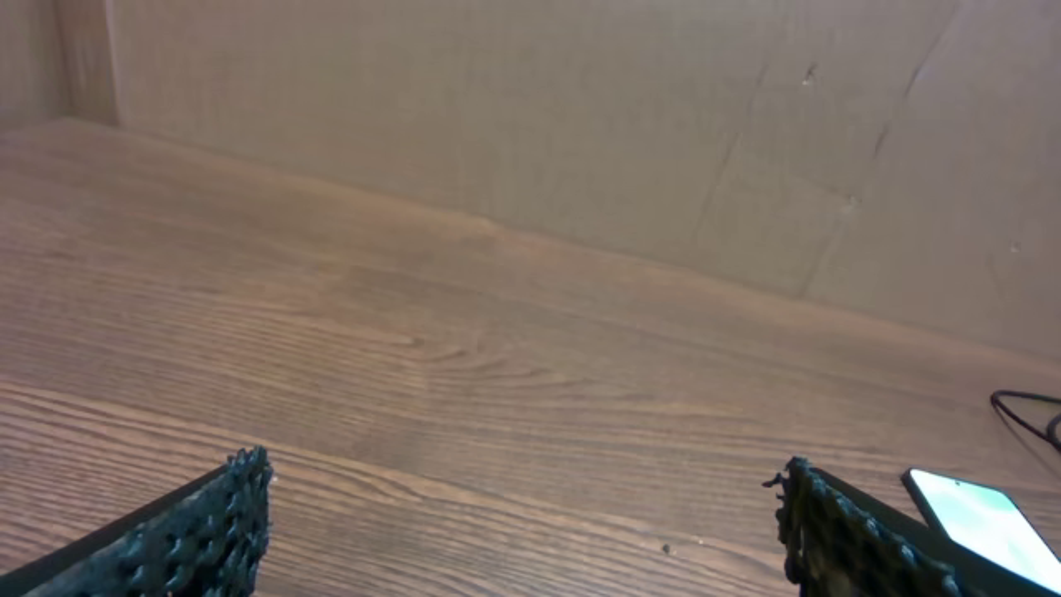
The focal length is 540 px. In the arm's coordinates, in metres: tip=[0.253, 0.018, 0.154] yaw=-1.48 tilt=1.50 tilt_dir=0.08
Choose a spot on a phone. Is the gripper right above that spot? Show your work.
Phone: pixel (967, 508)
Where the gripper would land: below the image
Offset right in the image ≈ 0.336 m
Offset up in the image ≈ 0.175 m
Image right, in the arm's axes = (cos(yaw), sin(yaw)) = (cos(-1.48), sin(-1.48)) = (0.091, -0.996)
Image up, in the arm's axes = (-sin(yaw), cos(yaw)) = (0.996, 0.091)
Move = offset right × image right + offset up × image up = 0.336 × (0.091, -0.996) + 0.175 × (0.996, 0.091) = (0.205, -0.319) m
New position = tip + move = (0.253, 0.018) + (0.205, -0.319) = (0.458, -0.301) m
Length of the move = √(0.205² + (-0.319)²) = 0.379 m
Lined up (within 0.02 m)? 0.379 ≥ 0.02, so no
